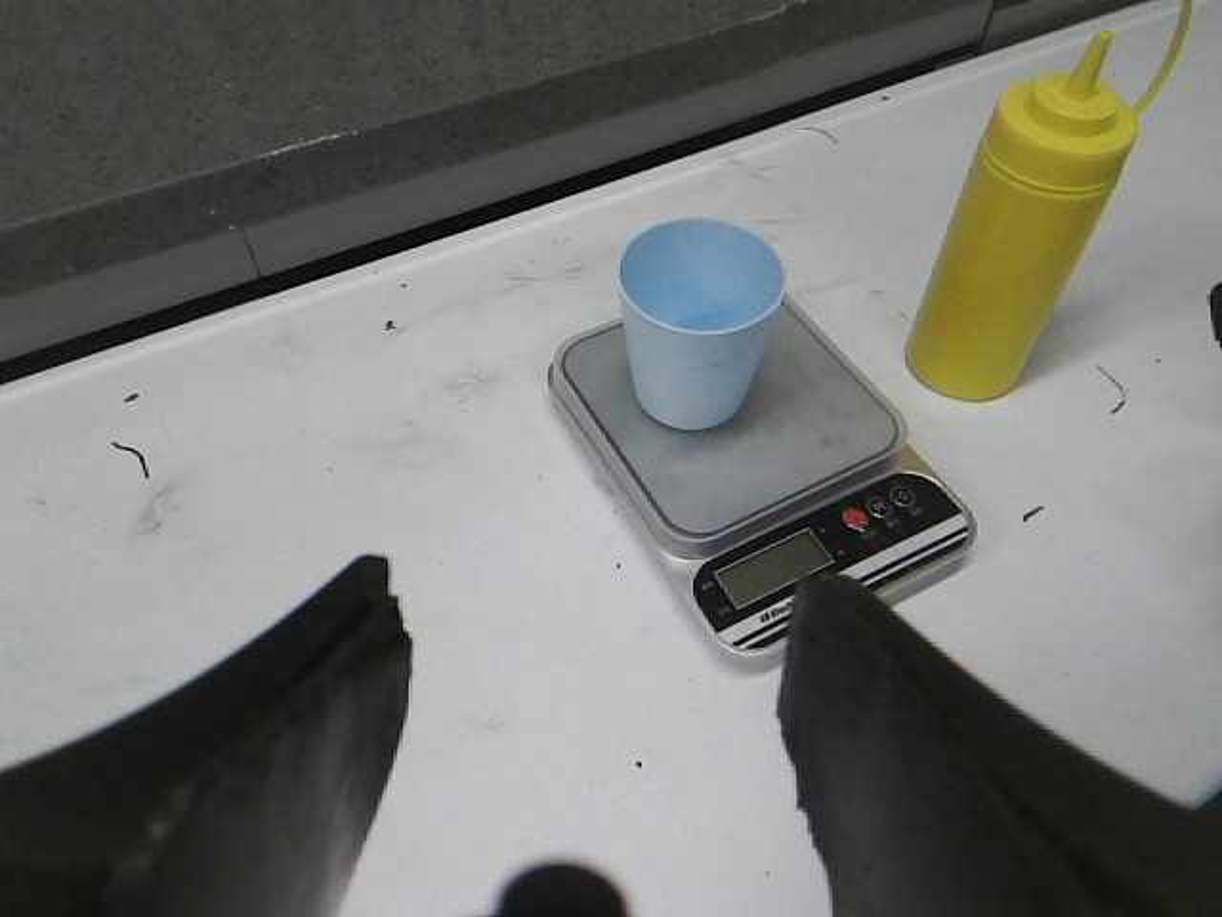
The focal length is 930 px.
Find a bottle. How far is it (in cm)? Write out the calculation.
Pixel: (1058, 138)
Opposite edges: (976, 155), (1100, 214)
Size in pixels = √((1100 - 976)² + (214 - 155)²) = 137 px
Physical size ≈ 6.2 cm
Distance from the camera = focal length · physical size / size in pixels = 930 · 6.2 / 137 = 42.1 cm
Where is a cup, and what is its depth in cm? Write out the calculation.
Pixel: (701, 281)
Opposite edges: (702, 218), (702, 428)
Size in pixels = 428 - 218 = 210 px
Physical size ≈ 10.0 cm
Distance from the camera = focal length · physical size / size in pixels = 930 · 10.0 / 210 = 44.3 cm
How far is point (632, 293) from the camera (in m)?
0.428
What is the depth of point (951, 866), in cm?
7.9
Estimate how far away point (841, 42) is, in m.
0.674
